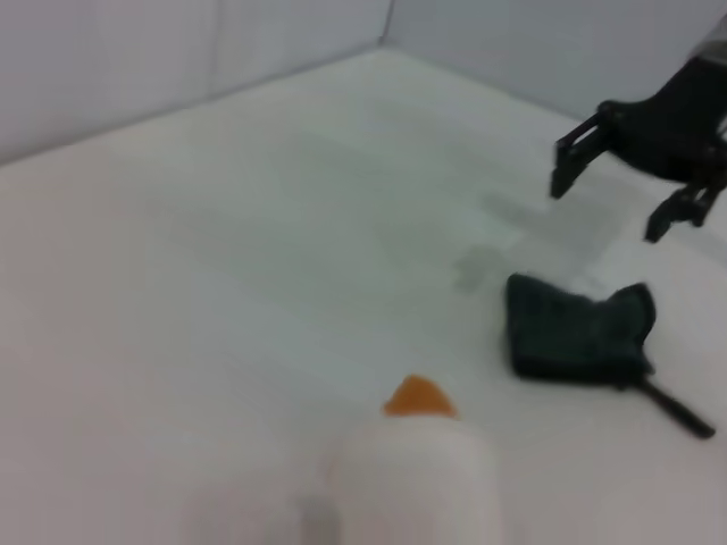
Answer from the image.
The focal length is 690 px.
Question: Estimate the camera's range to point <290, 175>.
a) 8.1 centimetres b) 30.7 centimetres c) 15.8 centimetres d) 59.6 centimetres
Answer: d

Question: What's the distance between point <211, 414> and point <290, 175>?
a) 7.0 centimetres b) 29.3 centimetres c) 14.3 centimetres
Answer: b

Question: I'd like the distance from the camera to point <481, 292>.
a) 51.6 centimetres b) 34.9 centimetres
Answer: a

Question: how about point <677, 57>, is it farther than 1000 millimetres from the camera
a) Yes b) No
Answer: b

